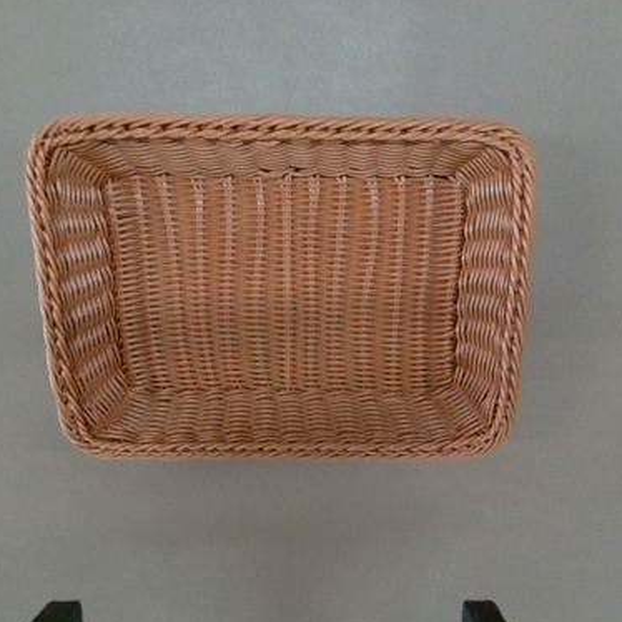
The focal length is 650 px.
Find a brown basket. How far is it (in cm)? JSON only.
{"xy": [276, 128], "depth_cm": 42.1}
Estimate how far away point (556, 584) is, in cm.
60.2
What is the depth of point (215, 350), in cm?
52.4
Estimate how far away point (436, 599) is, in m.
0.604
